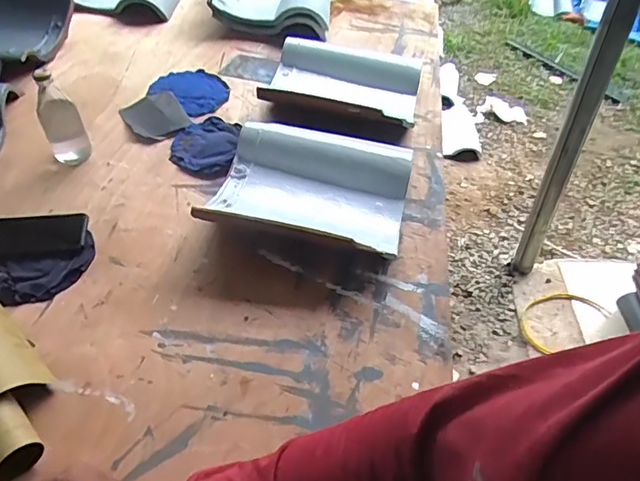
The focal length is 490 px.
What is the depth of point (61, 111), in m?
0.846
